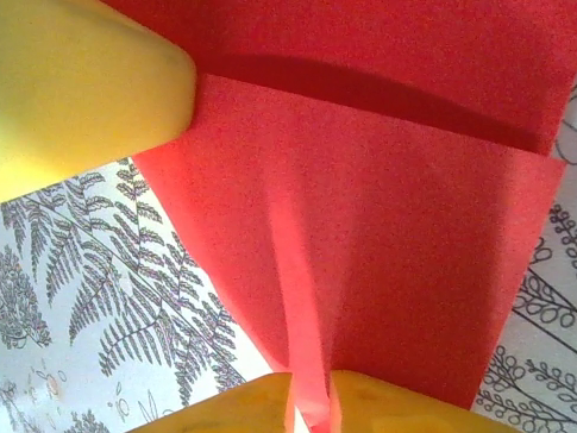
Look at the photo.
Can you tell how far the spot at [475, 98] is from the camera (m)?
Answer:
0.066m.
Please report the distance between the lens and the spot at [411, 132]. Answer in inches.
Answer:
2.8in.
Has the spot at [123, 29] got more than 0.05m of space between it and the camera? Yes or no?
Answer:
Yes.
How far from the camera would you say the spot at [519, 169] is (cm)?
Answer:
6.3cm.
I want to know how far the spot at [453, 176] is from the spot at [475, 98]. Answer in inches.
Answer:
0.5in.
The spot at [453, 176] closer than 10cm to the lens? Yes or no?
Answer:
Yes.
